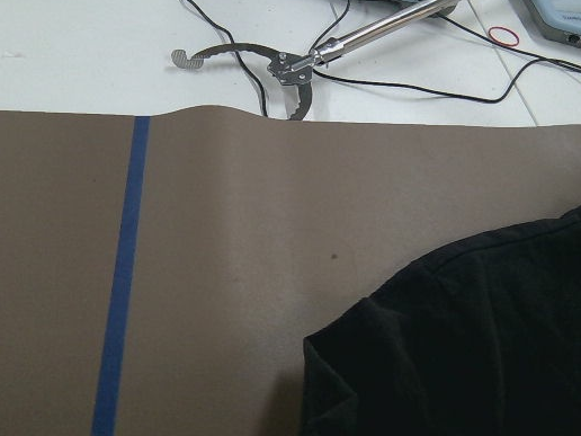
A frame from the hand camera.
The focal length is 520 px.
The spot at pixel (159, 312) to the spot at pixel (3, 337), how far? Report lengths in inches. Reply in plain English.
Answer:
Just about 3.0in.
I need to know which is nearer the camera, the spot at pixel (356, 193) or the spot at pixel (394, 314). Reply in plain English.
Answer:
The spot at pixel (394, 314) is closer to the camera.
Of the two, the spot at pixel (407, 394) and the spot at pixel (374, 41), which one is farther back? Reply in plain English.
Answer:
I think the spot at pixel (374, 41).
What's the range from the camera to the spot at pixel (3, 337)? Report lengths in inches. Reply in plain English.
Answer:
Depth: 10.2in.
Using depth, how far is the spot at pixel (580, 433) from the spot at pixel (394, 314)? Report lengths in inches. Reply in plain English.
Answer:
Straight line: 4.2in.
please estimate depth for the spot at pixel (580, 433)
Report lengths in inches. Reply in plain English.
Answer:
Depth: 10.3in.
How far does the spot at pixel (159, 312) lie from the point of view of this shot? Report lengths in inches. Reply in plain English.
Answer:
10.9in or so.
